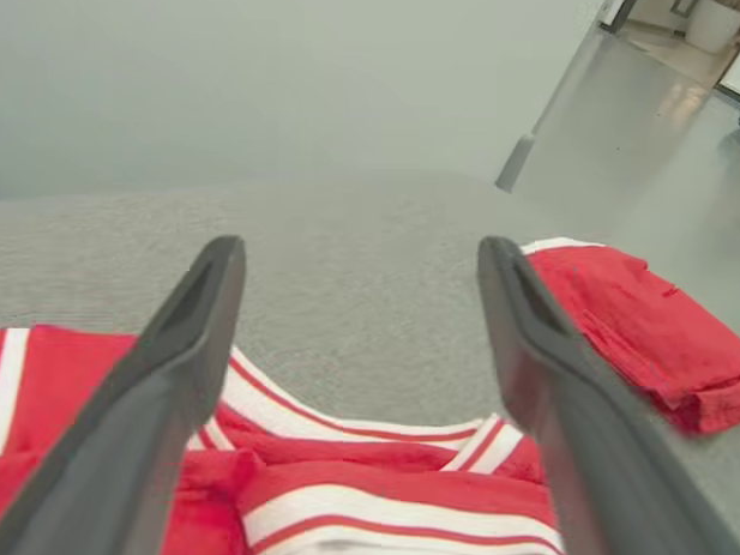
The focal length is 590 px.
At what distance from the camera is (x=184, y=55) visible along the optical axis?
60.6 cm

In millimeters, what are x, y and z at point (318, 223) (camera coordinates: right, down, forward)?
(-35, -37, 396)

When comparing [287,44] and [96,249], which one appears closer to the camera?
[96,249]

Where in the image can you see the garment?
(343,506)

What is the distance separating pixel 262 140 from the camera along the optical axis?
0.733m

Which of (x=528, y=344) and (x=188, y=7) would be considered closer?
(x=528, y=344)

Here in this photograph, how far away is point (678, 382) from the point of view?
346mm

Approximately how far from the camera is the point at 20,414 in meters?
0.203

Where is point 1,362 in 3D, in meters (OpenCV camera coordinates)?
(-0.138, 0.032, 0.214)

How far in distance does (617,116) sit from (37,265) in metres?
2.275

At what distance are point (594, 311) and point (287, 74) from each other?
474 millimetres

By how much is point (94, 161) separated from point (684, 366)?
595 millimetres

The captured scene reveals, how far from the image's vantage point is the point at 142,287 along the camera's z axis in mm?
283

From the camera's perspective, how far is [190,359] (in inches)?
3.25

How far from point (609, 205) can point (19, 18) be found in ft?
4.539

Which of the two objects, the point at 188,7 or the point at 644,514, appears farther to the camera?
the point at 188,7

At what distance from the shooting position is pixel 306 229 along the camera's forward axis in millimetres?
384

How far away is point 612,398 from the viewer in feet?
0.259
